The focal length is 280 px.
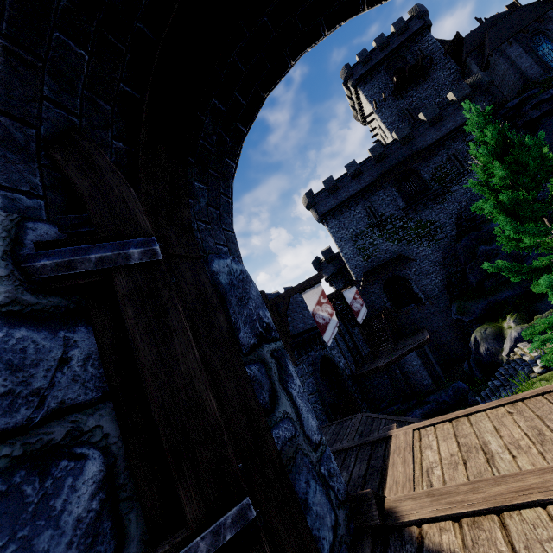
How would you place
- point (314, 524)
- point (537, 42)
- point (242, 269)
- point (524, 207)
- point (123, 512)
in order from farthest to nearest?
point (537, 42)
point (524, 207)
point (242, 269)
point (314, 524)
point (123, 512)

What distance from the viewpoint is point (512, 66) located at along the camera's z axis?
85.9 ft

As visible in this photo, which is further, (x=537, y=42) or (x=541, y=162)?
(x=537, y=42)

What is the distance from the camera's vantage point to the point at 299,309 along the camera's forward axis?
1769 centimetres

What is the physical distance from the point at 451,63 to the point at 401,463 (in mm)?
45487

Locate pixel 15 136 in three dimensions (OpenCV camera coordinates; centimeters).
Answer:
(-114, -61, 121)

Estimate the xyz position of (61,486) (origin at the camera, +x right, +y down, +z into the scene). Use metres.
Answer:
(-0.65, 0.63, 0.83)

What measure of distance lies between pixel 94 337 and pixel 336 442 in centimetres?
1152

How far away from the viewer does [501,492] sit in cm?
168

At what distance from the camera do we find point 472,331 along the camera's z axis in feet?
83.6

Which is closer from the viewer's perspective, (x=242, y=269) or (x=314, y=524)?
(x=314, y=524)

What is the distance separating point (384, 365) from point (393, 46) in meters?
40.3

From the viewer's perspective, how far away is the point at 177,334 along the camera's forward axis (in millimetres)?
1213

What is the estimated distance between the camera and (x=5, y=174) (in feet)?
3.72

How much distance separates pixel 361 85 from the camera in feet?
125

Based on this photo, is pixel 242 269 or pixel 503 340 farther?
pixel 503 340

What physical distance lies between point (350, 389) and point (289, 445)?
19.2m

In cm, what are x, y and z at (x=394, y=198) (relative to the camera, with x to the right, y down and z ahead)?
(1294, -858, 3033)

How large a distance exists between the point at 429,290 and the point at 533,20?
26.2m

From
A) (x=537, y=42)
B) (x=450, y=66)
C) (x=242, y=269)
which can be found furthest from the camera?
(x=450, y=66)

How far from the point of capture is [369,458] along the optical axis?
3998 mm

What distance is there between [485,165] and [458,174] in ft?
80.2

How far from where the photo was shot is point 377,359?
76.3 ft
